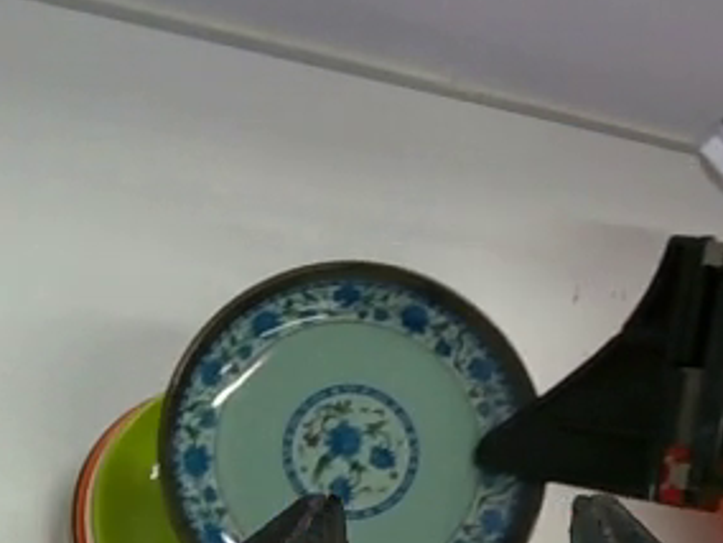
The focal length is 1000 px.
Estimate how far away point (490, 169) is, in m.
0.71
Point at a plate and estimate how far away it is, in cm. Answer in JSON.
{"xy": [347, 381], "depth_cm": 39.8}
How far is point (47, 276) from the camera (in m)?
0.49
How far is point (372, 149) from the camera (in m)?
0.67
